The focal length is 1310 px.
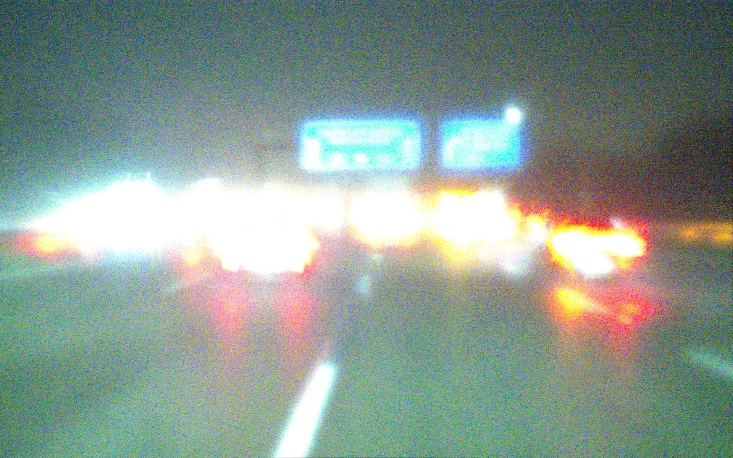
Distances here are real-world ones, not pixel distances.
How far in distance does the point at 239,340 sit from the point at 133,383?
154 inches

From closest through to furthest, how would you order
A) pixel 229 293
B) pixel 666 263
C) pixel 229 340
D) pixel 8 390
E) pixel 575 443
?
1. pixel 575 443
2. pixel 8 390
3. pixel 229 340
4. pixel 229 293
5. pixel 666 263

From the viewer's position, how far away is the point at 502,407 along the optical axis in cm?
985

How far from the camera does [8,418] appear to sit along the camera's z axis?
9319 millimetres

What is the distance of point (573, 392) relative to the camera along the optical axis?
35.7 ft

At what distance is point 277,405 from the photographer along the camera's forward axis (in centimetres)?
1012

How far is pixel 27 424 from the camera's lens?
9093 mm

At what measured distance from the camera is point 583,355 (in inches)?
538

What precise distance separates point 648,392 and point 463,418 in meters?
1.92

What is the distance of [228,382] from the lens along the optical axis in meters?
11.2

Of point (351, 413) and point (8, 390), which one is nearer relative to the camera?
point (351, 413)

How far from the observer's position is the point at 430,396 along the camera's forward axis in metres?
10.3

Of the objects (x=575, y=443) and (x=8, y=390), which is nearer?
(x=575, y=443)

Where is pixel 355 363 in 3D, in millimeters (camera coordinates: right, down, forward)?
(-85, 1341, 12633)

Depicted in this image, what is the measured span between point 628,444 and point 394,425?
164 cm

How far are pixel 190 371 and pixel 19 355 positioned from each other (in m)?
2.15

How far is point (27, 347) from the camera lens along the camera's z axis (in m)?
13.9

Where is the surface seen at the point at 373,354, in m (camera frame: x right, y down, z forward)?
(0.10, 1.33, 13.43)

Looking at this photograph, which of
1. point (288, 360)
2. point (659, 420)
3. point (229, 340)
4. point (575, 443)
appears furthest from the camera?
point (229, 340)

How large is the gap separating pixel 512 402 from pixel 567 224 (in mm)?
34645

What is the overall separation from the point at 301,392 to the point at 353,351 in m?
3.16

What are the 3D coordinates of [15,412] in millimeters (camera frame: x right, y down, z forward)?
(-2566, 1377, 9616)

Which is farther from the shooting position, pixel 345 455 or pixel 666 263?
pixel 666 263
